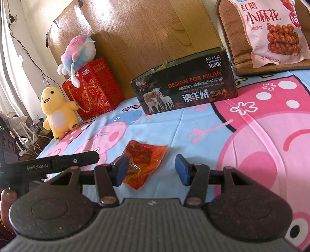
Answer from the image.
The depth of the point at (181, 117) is 9.6 in.
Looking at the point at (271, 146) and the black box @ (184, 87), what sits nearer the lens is the point at (271, 146).
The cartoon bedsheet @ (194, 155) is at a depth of 6.3 in.
